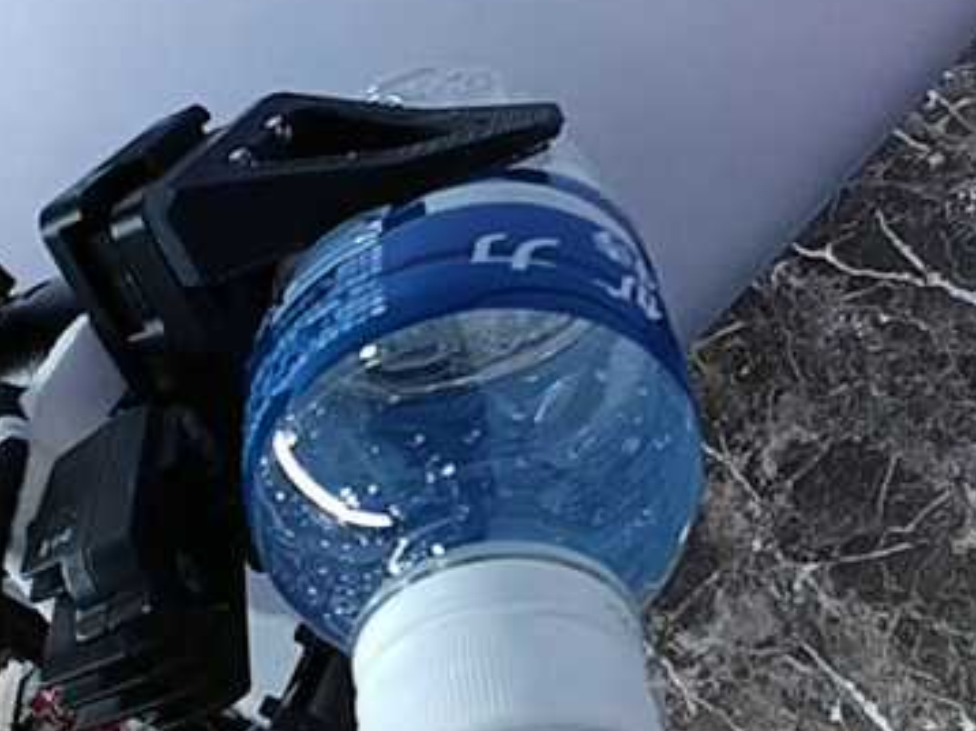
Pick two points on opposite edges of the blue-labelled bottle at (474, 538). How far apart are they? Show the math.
Actual size ≈ 5.8 cm
Edges: (288, 598), (698, 468)
Size in pixels = sqrt((698 - 288)^2 + (598 - 468)^2) = 430 px
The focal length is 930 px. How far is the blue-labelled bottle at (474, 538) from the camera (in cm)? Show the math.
Depth = focal length * actual size / size in pixels = 930 * 5.8 / 430 = 12.5 cm
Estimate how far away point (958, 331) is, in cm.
49.6
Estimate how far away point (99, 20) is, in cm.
53.4
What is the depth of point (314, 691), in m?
0.478
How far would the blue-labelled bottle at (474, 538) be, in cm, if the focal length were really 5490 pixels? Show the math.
Depth = focal length * actual size / size in pixels = 5490 * 5.8 / 430 = 74.1 cm
